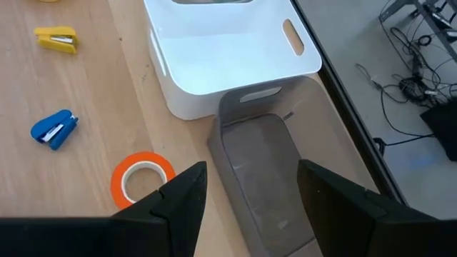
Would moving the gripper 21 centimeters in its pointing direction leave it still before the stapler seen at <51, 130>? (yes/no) no
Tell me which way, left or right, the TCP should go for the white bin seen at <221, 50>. left
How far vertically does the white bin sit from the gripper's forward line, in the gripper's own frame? up: 4.6 centimeters
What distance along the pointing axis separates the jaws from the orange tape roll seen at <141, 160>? approx. 11.2 centimeters
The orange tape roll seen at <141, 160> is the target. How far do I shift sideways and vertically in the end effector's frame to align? left: 9.9 centimeters, down: 5.5 centimeters
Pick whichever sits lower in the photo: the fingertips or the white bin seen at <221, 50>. the fingertips
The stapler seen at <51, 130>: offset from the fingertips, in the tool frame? left: 18.5 centimeters, down: 2.4 centimeters, forward: 11.3 centimeters
